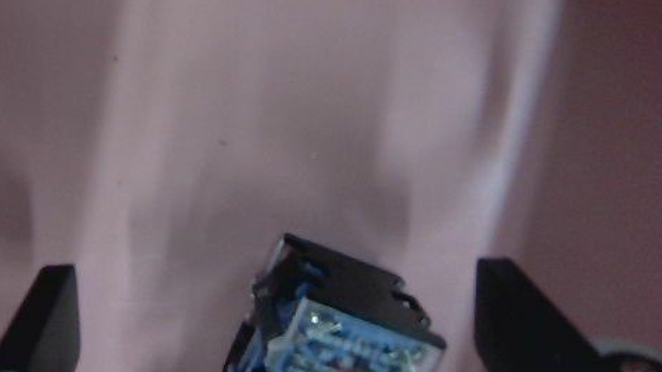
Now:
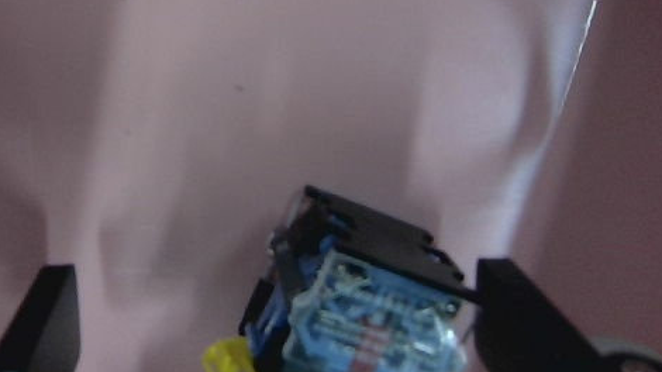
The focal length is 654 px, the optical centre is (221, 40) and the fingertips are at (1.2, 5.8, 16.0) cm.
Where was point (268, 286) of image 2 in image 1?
[250, 329]
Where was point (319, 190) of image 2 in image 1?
[296, 238]
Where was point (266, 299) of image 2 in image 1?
[248, 341]
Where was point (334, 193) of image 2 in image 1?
[311, 240]
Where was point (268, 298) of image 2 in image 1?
[249, 340]
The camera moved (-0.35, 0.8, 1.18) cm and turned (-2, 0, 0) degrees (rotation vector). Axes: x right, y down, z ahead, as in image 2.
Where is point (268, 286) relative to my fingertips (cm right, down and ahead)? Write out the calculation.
Match in image 1: (250, 329)
Lens distortion: small
Corrected for the turn = (250, 329) rotated by (2, 0, 0) degrees = (250, 302)
Shift in x = 250 − 268 = -18 px
Pixels from centre = 250 − 221 = 29 px
Depth = (focal length × move right − pixels from centre × move ahead) ÷ shift = (654 × (-0.35) − 29 × 1.18) ÷ (-18) = (-228.9 − 34.22) ÷ (-18) = -263.12 ÷ (-18) = 14.6 cm
Right of the camera = (x − centre x) × depth ÷ focal length = (268 − 221) × 14.6 ÷ 654 = 1.0 cm
Down from the camera = (y − centre y) × depth ÷ focal length = (286 − 40) × 14.6 ÷ 654 = 5.5 cm
From the fingertips = (right, down, depth) − fingertips = (1.0, 5.5, 14.6) − (1.2, 5.8, 16.0) = (-0.2, -0.3, -1.4) cm
Would closing now pinch that exact spot? yes
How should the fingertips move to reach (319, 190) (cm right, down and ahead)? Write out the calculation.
Match in image 1: (296, 238)
Lens distortion: small
Corrected for the turn = (296, 238) rotated by (2, 0, 0) degrees = (295, 213)
Shift in x = 295 − 319 = -24 px
Pixels from centre = 295 − 221 = 74 px
Depth = (focal length × move right − pixels from centre × move ahead) ÷ shift = (654 × (-0.35) − 74 × 1.18) ÷ (-24) = (-228.9 − 87.32) ÷ (-24) = -316.22 ÷ (-24) = 13.2 cm
Right of the camera = (x − centre x) × depth ÷ focal length = (319 − 221) × 13.2 ÷ 654 = 2.0 cm
Down from the camera = (y − centre y) × depth ÷ focal length = (190 − 40) × 13.2 ÷ 654 = 3.0 cm
From the fingertips = (right, down, depth) − fingertips = (2.0, 3.0, 13.2) − (1.2, 5.8, 16.0) = (0.8, -2.8, -2.8) cm
Would closing now pinch that exact spot? no
